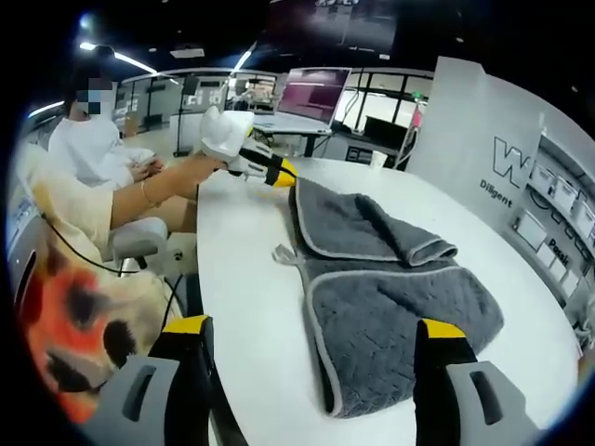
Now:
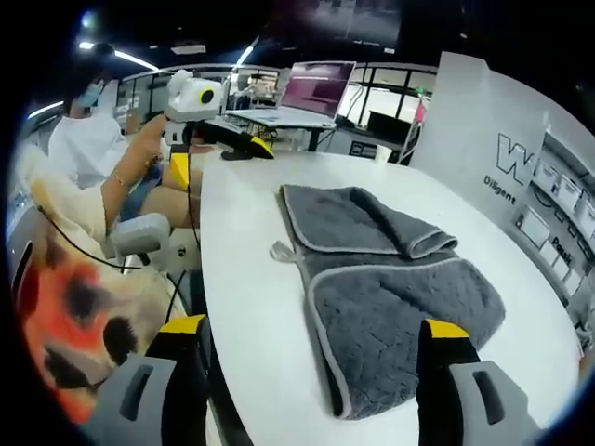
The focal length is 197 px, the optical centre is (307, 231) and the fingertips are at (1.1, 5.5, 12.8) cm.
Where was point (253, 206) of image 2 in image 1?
[255, 210]
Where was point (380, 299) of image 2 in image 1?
[377, 303]
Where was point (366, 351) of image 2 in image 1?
[360, 352]
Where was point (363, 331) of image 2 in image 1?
[358, 332]
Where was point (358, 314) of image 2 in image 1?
[354, 316]
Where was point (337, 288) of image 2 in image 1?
[336, 291]
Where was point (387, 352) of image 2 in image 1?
[380, 354]
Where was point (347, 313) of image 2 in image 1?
[343, 315]
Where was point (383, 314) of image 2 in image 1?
[379, 318]
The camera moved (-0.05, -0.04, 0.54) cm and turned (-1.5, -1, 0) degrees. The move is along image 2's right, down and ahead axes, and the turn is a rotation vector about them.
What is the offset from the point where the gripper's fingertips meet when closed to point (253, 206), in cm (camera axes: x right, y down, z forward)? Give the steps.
Same point in image 1: (255, 210)
Lens distortion: small
With the camera's turn undone = (255, 210) rotated by (1.5, 1, 0) degrees = (259, 205)
Parallax in x = 259 - 253 = 6 px, too small to triangulate
Depth by eye ≈ 33.0 cm
Right of the camera ≈ -9.3 cm
Down from the camera ≈ -4.2 cm
From the fingertips = (right, down, depth) - fingertips = (-9.3, -4.2, 33.0) - (1.1, 5.5, 12.8) = (-10.4, -9.7, 20.2) cm
Between the fingers? no
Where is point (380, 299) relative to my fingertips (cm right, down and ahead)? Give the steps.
Same point in image 1: (377, 303)
Lens distortion: small
With the camera's turn undone = (377, 303) rotated by (1.5, 1, 0) degrees = (380, 298)
Parallax in y = 298 - 299 = -1 px, too small to triangulate
Depth by eye ≈ 20.3 cm
Right of the camera ≈ 8.3 cm
Down from the camera ≈ 7.8 cm
From the fingertips = (right, down, depth) - fingertips = (8.3, 7.8, 20.3) - (1.1, 5.5, 12.8) = (7.2, 2.3, 7.5) cm
Between the fingers? no
